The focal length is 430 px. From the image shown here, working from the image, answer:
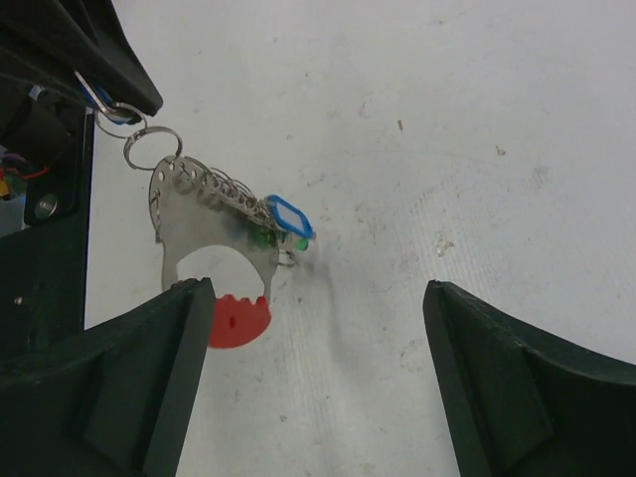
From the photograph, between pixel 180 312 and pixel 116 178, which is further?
pixel 116 178

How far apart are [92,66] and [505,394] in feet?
0.513

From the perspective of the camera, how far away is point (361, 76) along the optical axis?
1.423 feet

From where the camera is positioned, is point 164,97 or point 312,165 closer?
point 312,165

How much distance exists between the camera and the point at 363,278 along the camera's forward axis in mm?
358

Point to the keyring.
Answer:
[206,214]

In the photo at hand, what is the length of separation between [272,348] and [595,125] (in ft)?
1.059

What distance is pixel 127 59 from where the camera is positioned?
16.7cm

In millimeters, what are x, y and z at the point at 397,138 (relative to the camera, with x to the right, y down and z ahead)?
(73, -92, 396)

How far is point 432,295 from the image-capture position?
14.3 cm

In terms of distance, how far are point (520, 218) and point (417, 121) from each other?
12.8 cm

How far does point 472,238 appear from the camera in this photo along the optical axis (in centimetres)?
34.3

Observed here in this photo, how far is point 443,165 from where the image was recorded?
1.224 ft

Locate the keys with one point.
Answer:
(283, 221)

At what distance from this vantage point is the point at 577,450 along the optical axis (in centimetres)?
6.2

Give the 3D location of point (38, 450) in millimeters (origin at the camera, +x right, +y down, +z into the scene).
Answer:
(-40, 30, 62)

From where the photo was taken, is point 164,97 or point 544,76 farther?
point 164,97

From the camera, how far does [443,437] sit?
0.983ft

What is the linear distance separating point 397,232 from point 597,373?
0.298 m
